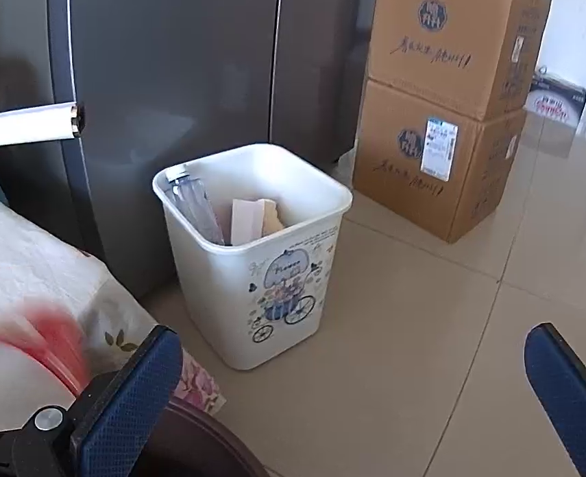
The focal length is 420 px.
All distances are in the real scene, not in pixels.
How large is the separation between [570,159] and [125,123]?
167.3 centimetres

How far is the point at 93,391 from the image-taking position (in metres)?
0.086

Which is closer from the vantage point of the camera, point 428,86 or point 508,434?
point 508,434

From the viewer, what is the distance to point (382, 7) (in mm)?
854

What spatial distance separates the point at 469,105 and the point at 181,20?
23.25 inches

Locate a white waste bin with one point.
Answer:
[329,204]

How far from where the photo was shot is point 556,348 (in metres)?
0.086

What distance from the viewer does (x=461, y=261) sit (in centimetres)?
90.1

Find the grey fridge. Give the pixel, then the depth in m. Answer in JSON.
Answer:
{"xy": [192, 5], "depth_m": 0.541}

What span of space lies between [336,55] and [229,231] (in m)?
0.540

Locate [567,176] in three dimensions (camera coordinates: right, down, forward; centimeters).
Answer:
(100.9, -22.1, 131.7)

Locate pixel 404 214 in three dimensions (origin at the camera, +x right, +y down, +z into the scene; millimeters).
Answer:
(276, -59, 1027)

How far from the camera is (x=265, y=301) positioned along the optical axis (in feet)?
1.865

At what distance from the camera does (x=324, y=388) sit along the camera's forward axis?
630mm

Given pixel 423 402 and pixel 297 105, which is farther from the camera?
pixel 297 105

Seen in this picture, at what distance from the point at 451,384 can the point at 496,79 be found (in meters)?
0.595

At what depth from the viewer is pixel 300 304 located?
0.627 metres

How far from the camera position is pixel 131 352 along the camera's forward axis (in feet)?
1.229

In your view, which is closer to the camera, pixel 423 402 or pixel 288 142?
pixel 423 402
